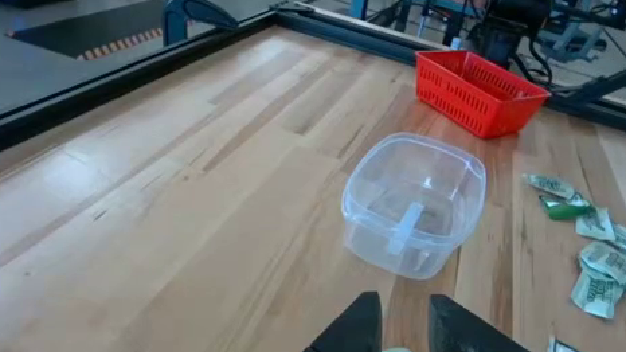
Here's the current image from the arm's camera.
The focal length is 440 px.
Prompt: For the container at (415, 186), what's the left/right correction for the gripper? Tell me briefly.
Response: Close to 32 mm right.

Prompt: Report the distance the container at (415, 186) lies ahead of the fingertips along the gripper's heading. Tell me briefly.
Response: Approx. 314 mm.

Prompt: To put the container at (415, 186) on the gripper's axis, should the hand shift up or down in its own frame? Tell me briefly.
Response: Shift down.

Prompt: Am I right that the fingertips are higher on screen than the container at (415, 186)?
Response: No.

